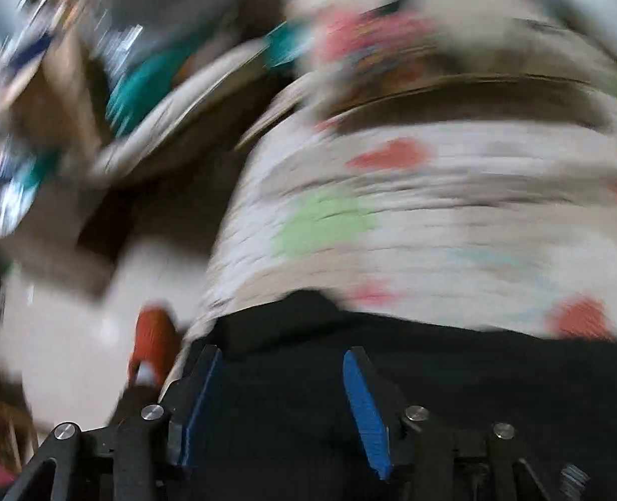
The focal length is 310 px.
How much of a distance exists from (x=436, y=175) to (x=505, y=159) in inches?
2.85

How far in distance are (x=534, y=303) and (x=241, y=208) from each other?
0.320m

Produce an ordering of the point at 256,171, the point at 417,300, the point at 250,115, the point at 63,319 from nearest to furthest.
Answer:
the point at 417,300
the point at 256,171
the point at 250,115
the point at 63,319

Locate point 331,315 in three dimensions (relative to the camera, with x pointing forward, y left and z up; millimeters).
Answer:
(220, -17, -47)

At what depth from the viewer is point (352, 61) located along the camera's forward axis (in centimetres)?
29.2

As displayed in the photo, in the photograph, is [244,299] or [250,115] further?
[250,115]

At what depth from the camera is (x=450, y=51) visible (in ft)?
0.811

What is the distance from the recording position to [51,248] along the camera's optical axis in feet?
2.595

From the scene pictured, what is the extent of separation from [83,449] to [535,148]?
399mm

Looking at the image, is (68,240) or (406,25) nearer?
(406,25)

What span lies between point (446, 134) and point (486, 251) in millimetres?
152

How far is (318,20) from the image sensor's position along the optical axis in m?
0.299

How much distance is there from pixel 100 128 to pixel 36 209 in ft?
1.551

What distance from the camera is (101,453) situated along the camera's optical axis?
0.055 m

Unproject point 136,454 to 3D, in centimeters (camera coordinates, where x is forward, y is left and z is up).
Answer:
(5.3, 4.0, -4.8)

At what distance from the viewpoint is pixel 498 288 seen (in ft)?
0.669

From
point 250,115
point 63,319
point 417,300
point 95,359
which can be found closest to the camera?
point 417,300

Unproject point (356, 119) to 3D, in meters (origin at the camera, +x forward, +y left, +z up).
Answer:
(0.364, -0.063, 0.166)

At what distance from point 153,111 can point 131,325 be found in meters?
0.634

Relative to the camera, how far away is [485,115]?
0.295 metres

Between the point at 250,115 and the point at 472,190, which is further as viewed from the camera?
the point at 250,115

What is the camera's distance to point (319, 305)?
0.232m

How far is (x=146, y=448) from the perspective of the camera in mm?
55
